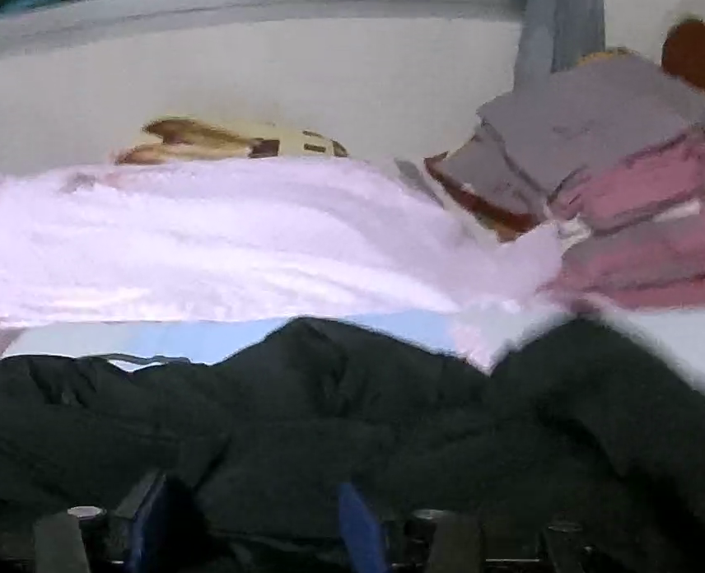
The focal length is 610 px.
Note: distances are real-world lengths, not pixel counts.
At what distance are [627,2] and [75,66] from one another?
147.0cm

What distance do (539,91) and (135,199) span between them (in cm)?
111.8

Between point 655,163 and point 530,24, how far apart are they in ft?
2.138

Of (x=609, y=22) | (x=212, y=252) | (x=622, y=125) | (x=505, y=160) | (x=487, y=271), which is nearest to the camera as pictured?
(x=212, y=252)

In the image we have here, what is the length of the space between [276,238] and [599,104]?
3.267 feet

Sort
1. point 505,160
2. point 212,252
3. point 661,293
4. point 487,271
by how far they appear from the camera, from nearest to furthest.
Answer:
point 212,252, point 487,271, point 661,293, point 505,160

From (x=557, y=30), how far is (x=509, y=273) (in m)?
1.165

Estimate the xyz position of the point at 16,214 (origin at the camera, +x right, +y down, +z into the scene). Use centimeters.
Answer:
(-29.8, -7.1, 49.3)

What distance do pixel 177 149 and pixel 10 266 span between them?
78.1 cm

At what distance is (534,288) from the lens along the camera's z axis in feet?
1.692

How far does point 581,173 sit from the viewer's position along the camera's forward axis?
3.426ft

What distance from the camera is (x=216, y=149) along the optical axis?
116.8 cm

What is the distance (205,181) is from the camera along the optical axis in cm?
55.2

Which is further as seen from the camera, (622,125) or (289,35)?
(289,35)

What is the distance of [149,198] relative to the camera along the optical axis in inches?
19.96

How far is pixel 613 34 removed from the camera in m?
1.474

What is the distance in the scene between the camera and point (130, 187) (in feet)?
1.755

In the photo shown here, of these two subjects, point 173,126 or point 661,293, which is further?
point 173,126

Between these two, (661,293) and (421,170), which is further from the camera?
(421,170)

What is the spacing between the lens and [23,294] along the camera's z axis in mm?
396

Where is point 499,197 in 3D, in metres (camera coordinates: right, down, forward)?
(0.293, -0.177, 1.191)

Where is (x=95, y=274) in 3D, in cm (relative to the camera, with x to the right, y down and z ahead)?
(-18.7, -1.1, 42.4)

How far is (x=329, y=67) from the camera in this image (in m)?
1.492
